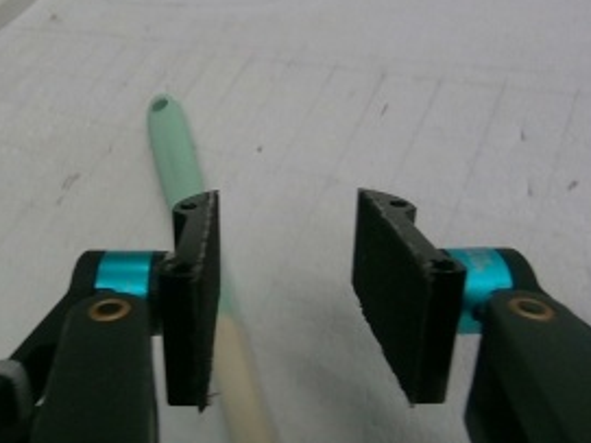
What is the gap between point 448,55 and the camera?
0.17 metres

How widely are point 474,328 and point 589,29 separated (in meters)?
0.13

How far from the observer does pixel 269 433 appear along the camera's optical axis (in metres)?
0.12

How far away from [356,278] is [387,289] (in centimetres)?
1.7

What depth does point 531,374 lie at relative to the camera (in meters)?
0.06

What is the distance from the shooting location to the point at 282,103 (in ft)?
0.59

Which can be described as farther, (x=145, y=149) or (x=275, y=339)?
(x=145, y=149)

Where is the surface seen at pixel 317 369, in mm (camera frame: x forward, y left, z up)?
(125, -5, -38)

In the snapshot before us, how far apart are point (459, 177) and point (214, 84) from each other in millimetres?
106

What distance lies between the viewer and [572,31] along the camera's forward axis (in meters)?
0.16

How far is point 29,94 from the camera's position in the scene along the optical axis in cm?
23.2

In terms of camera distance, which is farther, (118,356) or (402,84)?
(402,84)

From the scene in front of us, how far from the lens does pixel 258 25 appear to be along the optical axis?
20.9 cm

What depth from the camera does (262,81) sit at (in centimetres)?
18.8

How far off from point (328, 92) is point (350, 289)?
0.08 meters

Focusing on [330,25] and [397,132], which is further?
[330,25]

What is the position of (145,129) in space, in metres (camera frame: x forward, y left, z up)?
(0.192, 0.063, 0.038)

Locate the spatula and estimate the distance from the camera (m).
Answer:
[175, 160], 0.173 m
